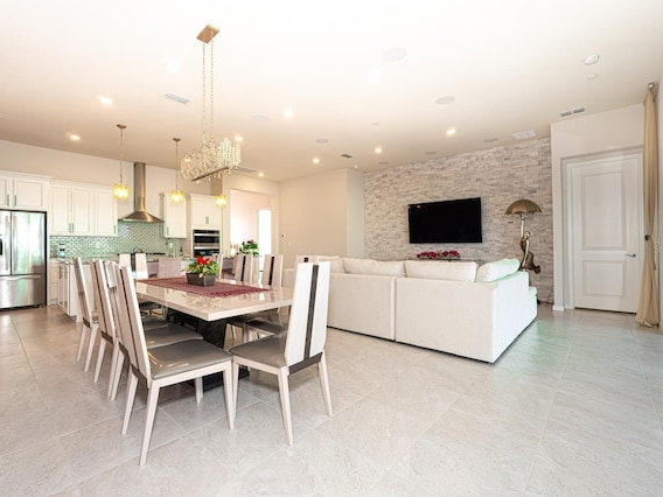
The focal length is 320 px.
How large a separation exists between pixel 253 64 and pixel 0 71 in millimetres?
2618

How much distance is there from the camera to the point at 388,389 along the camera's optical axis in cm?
247

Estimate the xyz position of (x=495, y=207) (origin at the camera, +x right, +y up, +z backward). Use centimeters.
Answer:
(324, 82, -651)

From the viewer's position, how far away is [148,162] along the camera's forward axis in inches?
274

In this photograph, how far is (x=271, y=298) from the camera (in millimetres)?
2299

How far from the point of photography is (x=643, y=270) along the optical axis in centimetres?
424

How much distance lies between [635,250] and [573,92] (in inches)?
101

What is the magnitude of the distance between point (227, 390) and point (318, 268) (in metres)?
0.91

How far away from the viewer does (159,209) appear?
7.31 m

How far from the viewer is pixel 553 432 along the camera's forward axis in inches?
75.2

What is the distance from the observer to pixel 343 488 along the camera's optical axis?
1.46m

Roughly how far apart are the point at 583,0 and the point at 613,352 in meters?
3.11

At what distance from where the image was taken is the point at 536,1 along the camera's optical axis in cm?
254

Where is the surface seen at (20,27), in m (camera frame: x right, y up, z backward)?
(-2.59, 1.84, -2.64)

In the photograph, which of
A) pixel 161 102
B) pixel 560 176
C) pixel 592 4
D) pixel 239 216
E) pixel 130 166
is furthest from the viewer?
pixel 239 216

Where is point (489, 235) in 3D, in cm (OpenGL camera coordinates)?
(316, 27, -659)

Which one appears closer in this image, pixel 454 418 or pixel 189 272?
pixel 454 418

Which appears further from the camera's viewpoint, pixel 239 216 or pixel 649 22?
pixel 239 216

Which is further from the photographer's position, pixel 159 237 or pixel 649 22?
pixel 159 237

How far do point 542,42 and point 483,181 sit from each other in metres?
3.80

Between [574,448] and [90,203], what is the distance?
298 inches

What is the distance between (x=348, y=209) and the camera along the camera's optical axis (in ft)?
25.5

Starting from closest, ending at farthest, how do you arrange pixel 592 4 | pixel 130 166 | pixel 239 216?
pixel 592 4, pixel 130 166, pixel 239 216
